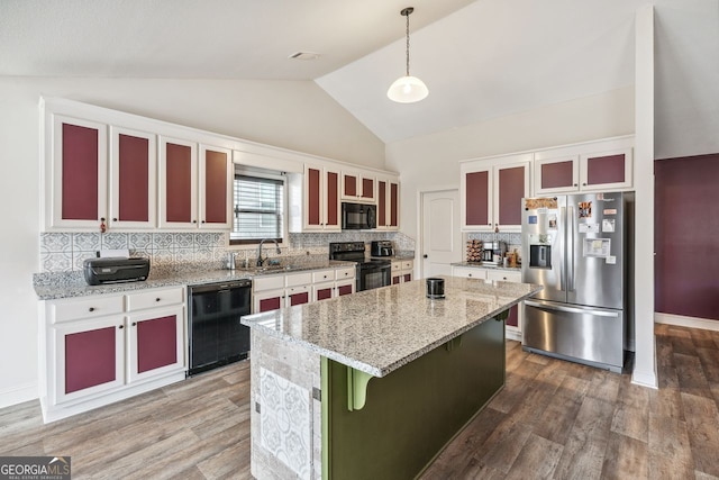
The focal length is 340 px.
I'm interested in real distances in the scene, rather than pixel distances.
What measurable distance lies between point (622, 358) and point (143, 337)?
14.3 ft

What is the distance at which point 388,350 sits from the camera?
4.21ft

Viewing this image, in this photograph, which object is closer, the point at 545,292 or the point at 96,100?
the point at 96,100

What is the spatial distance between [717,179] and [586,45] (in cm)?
291

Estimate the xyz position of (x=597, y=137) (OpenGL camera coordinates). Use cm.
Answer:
(277, 119, -400)

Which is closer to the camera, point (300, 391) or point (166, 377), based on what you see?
point (300, 391)

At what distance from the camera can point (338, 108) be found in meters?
5.30

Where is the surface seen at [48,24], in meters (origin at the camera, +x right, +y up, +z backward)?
(-1.89, 1.32, -2.09)

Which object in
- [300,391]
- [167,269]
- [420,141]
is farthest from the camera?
[420,141]

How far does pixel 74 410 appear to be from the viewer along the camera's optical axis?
2.52m

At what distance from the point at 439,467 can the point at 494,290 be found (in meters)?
1.16

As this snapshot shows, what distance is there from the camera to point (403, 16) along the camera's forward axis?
315cm

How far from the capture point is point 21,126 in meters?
2.70

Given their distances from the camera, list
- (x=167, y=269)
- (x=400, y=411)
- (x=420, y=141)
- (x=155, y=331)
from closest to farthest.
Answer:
(x=400, y=411) → (x=155, y=331) → (x=167, y=269) → (x=420, y=141)

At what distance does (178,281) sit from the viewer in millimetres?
3008

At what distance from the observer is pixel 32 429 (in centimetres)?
232

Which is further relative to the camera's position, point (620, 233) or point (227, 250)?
point (227, 250)

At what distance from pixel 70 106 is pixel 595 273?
4802 millimetres

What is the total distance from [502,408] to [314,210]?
3.08 metres

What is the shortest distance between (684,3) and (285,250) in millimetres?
4567

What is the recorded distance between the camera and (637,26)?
3023 millimetres

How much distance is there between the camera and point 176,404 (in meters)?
2.67

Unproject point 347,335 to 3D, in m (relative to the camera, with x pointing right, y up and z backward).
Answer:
(-0.05, -0.41, -1.46)
